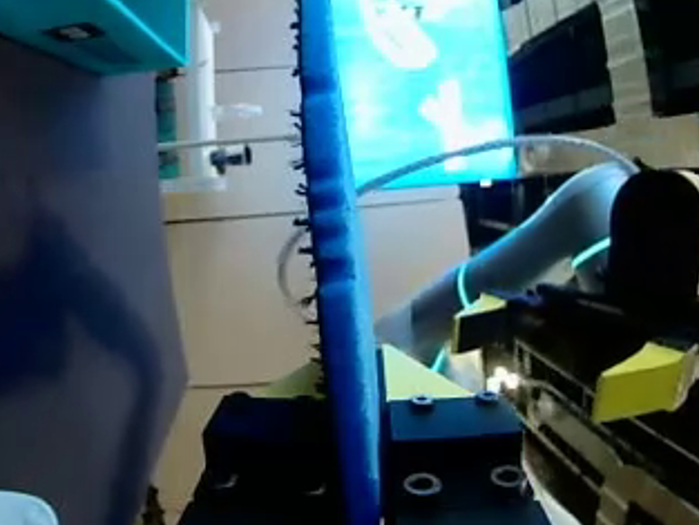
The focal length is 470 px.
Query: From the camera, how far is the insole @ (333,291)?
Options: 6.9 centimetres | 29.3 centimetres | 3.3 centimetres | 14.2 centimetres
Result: 6.9 centimetres
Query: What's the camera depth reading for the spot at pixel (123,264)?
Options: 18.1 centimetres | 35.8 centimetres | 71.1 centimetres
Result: 71.1 centimetres
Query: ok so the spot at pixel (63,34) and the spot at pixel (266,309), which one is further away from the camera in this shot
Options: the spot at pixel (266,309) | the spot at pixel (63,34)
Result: the spot at pixel (266,309)
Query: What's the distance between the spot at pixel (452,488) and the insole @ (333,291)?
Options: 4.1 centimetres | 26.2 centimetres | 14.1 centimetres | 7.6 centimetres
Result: 4.1 centimetres
